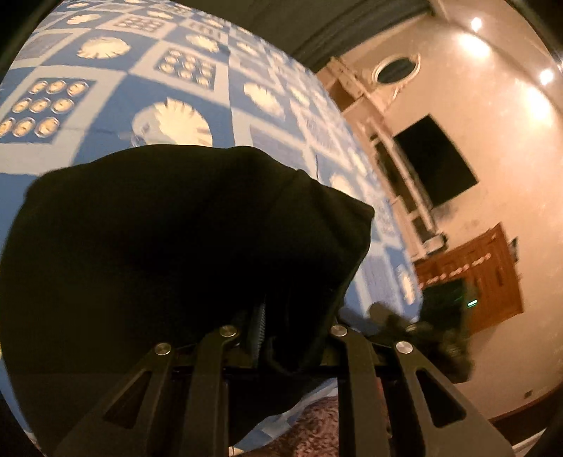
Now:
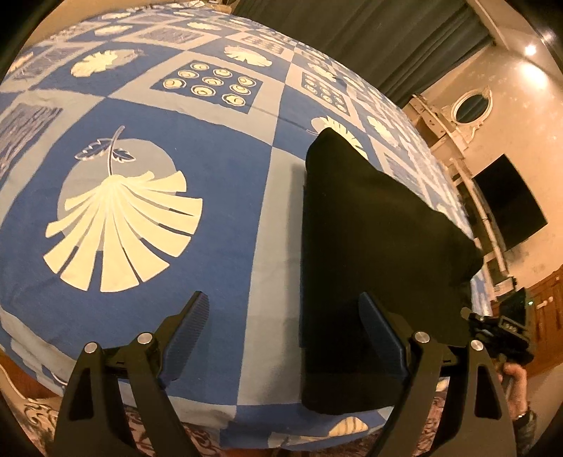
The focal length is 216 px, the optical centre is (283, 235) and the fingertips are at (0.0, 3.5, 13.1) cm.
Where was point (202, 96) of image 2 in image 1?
[19, 137]
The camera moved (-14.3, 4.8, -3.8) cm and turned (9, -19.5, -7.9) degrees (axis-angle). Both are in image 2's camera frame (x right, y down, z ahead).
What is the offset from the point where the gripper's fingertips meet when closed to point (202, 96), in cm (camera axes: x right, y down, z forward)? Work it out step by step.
Same point in image 1: (19, 137)
Lens distortion: too large to triangulate
Depth ≈ 22.6 cm
Right of the camera ≈ -10.7 cm
Down from the camera ≈ -18.3 cm
Offset = (right, down, depth) − fingertips = (-10.7, -18.3, 22.6) − (0.0, 3.5, 13.1) = (-10.7, -21.8, 9.5) cm
Between the fingers? no
